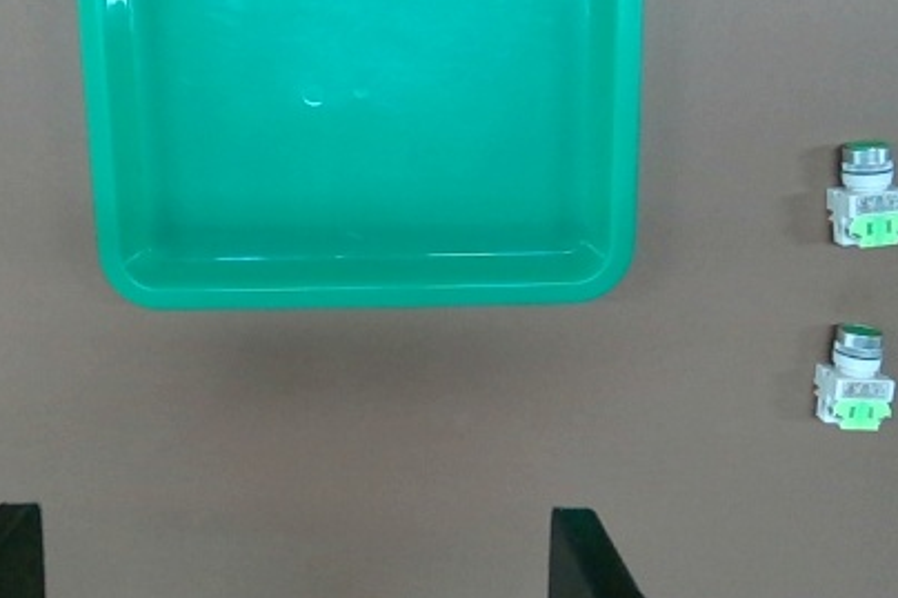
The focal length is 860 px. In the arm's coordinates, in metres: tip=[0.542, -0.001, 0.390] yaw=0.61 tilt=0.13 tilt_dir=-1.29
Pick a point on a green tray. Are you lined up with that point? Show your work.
Green tray: at (365, 83)
Going straight down, the gripper lands at: (363, 169)
Error right in the picture ≈ 0.003 m
Error up in the picture ≈ 0.054 m
Picture right, in the arm's axes = (cos(yaw), sin(yaw)) = (cos(0.61), sin(0.61)) = (0.820, 0.573)
Picture up, in the arm's axes = (-sin(yaw), cos(yaw)) = (-0.573, 0.820)
Move = error right × picture right + error up × picture up = 0.003 × (0.820, 0.573) + 0.054 × (-0.573, 0.820) = (-0.028, 0.046) m
Goal = tip + move = (0.542, -0.001) + (-0.028, 0.046) = (0.514, 0.045) m
Distance to move = √((-0.028)² + 0.046²) = 0.054 m
Lined up (within 0.02 m)? 0.054 ≥ 0.02, so no
